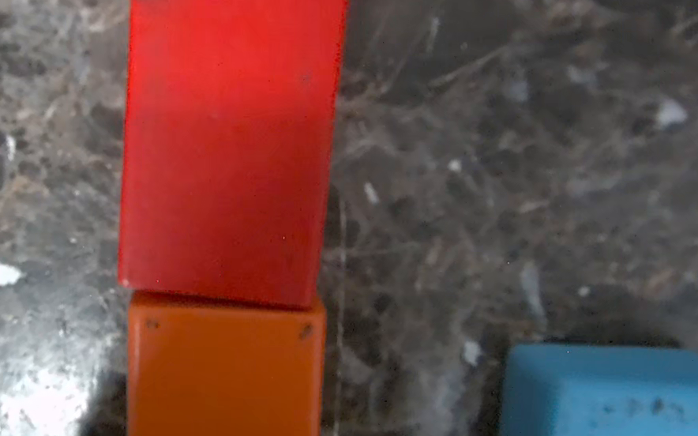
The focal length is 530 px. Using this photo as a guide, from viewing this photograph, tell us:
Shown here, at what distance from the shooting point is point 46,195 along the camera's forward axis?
81mm

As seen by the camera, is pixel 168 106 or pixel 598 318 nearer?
pixel 168 106

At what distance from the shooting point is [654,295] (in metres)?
0.104

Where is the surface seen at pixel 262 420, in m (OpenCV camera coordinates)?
(-0.013, 0.028, 0.079)

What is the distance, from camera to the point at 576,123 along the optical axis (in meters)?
0.096

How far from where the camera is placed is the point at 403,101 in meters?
0.090

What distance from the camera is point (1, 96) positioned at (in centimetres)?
7.7

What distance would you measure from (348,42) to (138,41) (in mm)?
34

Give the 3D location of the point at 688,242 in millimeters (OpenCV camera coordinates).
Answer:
(50, 3, 103)

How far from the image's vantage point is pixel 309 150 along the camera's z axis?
0.244ft

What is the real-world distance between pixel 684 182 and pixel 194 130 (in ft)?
0.250

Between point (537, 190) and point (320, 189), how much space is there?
3.9 centimetres

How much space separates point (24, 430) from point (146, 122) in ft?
0.203

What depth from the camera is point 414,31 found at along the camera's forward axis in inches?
3.49

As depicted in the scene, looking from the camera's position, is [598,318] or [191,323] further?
[598,318]

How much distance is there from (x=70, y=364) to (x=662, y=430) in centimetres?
9.1

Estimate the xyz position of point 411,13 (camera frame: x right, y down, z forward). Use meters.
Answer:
(0.009, -0.030, 0.088)

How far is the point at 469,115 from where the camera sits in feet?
0.304

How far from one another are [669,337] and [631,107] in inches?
1.40

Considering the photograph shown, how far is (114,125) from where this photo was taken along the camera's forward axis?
0.082 metres

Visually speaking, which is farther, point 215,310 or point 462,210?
point 462,210
